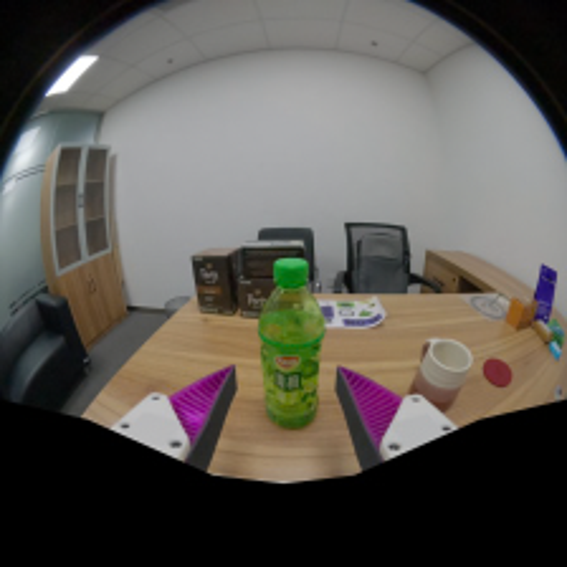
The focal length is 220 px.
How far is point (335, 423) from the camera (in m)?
0.256
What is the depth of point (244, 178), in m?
1.524
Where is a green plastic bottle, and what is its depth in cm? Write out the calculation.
Pixel: (289, 342)
Opposite edges: (261, 344), (320, 344)
Apparent size = 320 - 261 = 59 px
Actual size ~ 5.3 cm
Distance from the camera = focal length * actual size / apparent size = 220 * 5.3 / 59 = 19.8 cm
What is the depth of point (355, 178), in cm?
142.0
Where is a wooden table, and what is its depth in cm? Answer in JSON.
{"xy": [178, 355], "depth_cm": 40.0}
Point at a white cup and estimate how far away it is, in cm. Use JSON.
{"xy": [446, 373], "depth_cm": 18.8}
